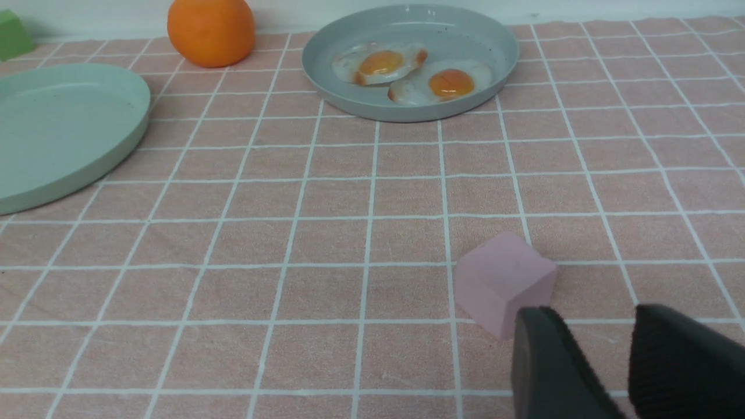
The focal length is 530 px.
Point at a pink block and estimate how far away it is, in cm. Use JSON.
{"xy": [505, 275], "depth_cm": 25.2}
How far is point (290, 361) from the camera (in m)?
0.263
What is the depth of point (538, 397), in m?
0.083
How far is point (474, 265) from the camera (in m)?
0.257
